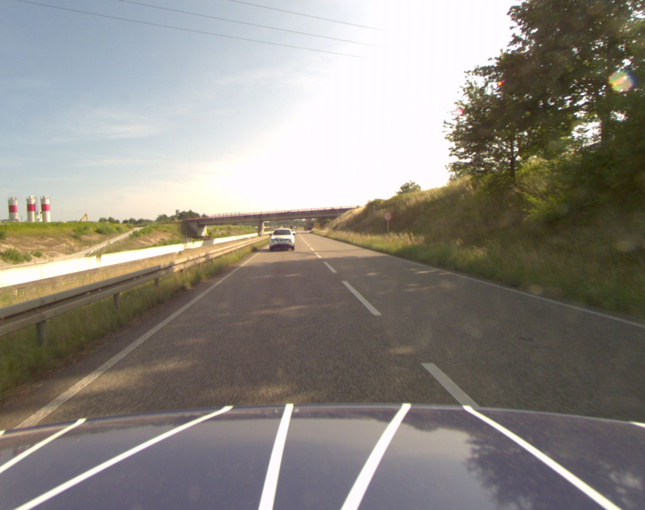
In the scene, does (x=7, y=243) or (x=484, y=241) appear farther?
(x=7, y=243)

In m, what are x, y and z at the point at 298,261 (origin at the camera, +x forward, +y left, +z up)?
(16.67, 1.23, -0.31)

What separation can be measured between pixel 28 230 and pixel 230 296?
8109 cm

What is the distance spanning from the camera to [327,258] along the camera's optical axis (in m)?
18.2

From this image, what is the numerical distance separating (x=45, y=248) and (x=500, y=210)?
75.7m

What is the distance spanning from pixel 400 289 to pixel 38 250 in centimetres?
6995

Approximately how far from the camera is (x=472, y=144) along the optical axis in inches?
785

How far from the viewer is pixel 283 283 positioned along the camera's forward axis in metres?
10.6

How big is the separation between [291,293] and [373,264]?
6824mm

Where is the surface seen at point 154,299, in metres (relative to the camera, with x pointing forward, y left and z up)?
(7.17, 3.63, -0.95)

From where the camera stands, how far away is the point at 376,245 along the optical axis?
23442 millimetres

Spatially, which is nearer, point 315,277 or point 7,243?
point 315,277

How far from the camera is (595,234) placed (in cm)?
1188

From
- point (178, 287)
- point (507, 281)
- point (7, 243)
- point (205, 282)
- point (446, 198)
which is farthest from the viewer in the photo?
point (7, 243)

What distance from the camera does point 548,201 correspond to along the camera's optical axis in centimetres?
1660

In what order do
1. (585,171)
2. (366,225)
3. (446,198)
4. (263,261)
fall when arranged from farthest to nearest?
(366,225) > (446,198) > (263,261) > (585,171)

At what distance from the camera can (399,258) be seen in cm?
1753

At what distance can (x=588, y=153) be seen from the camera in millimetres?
12793

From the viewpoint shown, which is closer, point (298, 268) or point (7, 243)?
point (298, 268)

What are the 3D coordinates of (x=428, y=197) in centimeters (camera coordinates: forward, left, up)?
(3597, -1050, 592)

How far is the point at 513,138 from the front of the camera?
62.6 feet

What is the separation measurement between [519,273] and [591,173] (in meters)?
5.65

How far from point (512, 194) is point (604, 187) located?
851 cm
